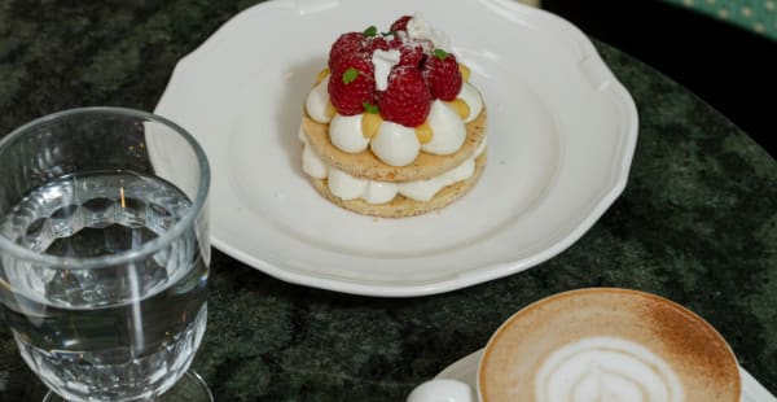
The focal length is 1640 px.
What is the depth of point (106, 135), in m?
0.586
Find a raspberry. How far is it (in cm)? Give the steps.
Pixel: (405, 97)
Edges: (405, 66), (405, 126)
Apparent size = 126 - 66 = 60 px
True size: about 2.5 cm
Distance from the camera = focal length * true size / apparent size = 1640 * 2.5 / 60 = 68.3 cm
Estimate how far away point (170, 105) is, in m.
0.727
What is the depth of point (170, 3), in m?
0.813
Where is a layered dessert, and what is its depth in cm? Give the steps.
Pixel: (393, 123)
Edges: (382, 214), (405, 17)
Apparent size = sqrt((405 - 382)^2 + (214 - 17)^2) = 198 px
True size: about 8.5 cm
Distance from the camera = focal length * true size / apparent size = 1640 * 8.5 / 198 = 70.4 cm
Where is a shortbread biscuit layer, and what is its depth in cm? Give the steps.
Pixel: (387, 171)
Edges: (316, 153), (473, 154)
Apparent size = sqrt((473 - 316)^2 + (154 - 153)^2) = 157 px
True size: about 6.8 cm
Distance from the camera = focal length * true size / apparent size = 1640 * 6.8 / 157 = 71.0 cm
